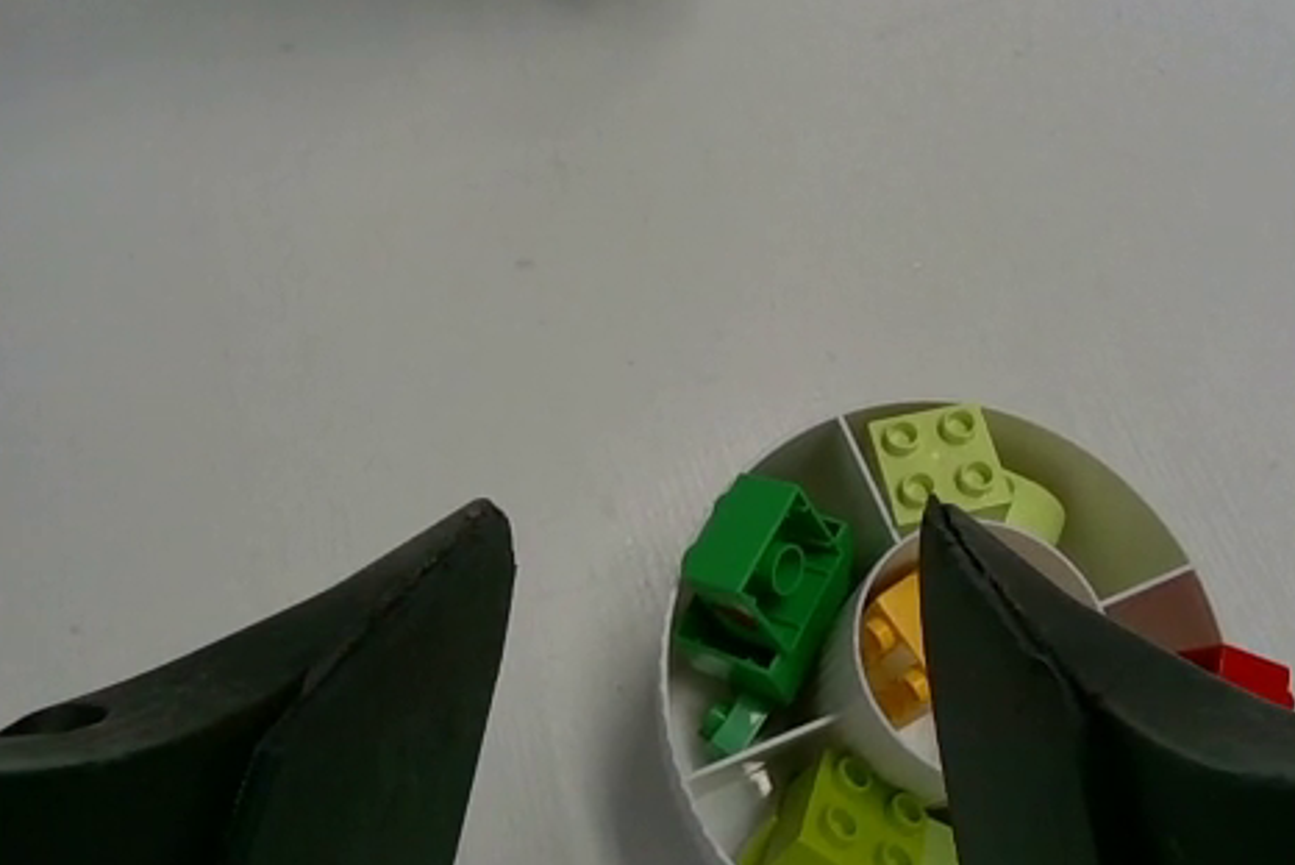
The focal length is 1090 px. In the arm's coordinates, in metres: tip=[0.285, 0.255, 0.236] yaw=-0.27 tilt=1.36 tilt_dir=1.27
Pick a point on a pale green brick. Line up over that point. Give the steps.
Pale green brick: pixel (949, 463)
Spot straight below the gripper: (661, 713)
Gap right in the picture: about 0.073 m
Gap up in the picture: about 0.066 m
Picture right, in the arm's axes = (cos(yaw), sin(yaw)) = (cos(-0.27), sin(-0.27)) = (0.964, -0.267)
Picture up, in the arm's axes = (-sin(yaw), cos(yaw)) = (0.267, 0.964)
Move = gap right * picture right + gap up * picture up = 0.073 * (0.964, -0.267) + 0.066 * (0.267, 0.964) = (0.088, 0.044) m
Target = tip + move = (0.285, 0.255) + (0.088, 0.044) = (0.373, 0.299) m
Distance to move = sqrt(0.088^2 + 0.044^2) = 0.098 m
Lined up to begin with (within 0.02 m)? 0.098 >= 0.02, so no
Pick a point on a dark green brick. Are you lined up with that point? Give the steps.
Dark green brick: pixel (768, 560)
Spot straight below the gripper: (661, 713)
Gap right in the picture: about 0.024 m
Gap up in the picture: about 0.035 m
Picture right, in the arm's axes = (cos(yaw), sin(yaw)) = (cos(-0.27), sin(-0.27)) = (0.964, -0.267)
Picture up, in the arm's axes = (-sin(yaw), cos(yaw)) = (0.267, 0.964)
Move = gap right * picture right + gap up * picture up = 0.024 * (0.964, -0.267) + 0.035 * (0.267, 0.964) = (0.032, 0.027) m
Target = tip + move = (0.285, 0.255) + (0.032, 0.027) = (0.317, 0.282) m
Distance to move = sqrt(0.032^2 + 0.027^2) = 0.042 m
Lined up (within 0.02 m)? 0.042 >= 0.02, so no
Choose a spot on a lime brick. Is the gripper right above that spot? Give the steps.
Lime brick: pixel (848, 824)
Spot straight below the gripper: (661, 713)
Gap right in the picture: about 0.045 m
Gap up in the picture: about -0.025 m
Picture right, in the arm's axes = (cos(yaw), sin(yaw)) = (cos(-0.27), sin(-0.27)) = (0.964, -0.267)
Picture up, in the arm's axes = (-sin(yaw), cos(yaw)) = (0.267, 0.964)
Move = gap right * picture right + gap up * picture up = 0.045 * (0.964, -0.267) + (-0.025) * (0.267, 0.964) = (0.037, -0.036) m
Target = tip + move = (0.285, 0.255) + (0.037, -0.036) = (0.322, 0.219) m
Distance to move = sqrt(0.037^2 + (-0.036)^2) = 0.052 m
Lined up (within 0.02 m)? 0.052 >= 0.02, so no
